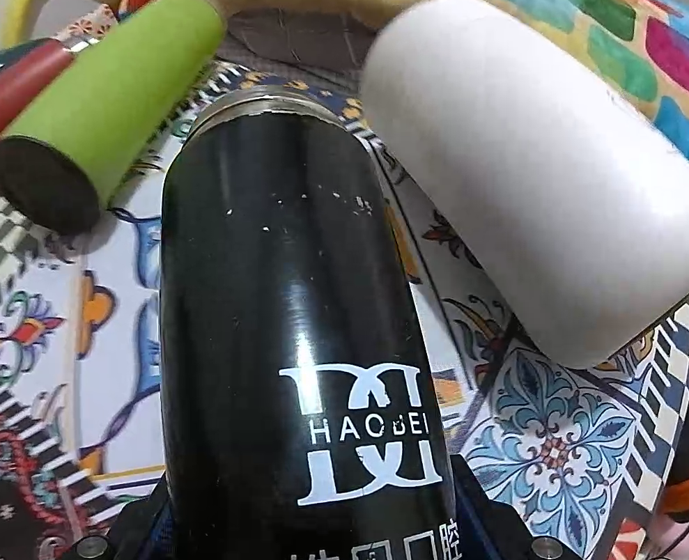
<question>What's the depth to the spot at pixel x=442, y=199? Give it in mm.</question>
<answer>The depth is 154 millimeters.</answer>
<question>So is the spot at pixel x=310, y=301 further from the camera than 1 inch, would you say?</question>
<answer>yes</answer>
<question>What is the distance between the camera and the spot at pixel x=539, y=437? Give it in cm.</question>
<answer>13.3 centimeters or so.</answer>
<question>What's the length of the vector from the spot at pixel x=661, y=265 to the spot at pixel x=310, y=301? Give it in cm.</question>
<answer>My estimate is 8.8 centimeters.</answer>
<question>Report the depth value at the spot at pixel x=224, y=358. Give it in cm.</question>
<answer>That's 7.3 centimeters.</answer>
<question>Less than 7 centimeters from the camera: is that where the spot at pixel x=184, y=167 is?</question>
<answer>no</answer>
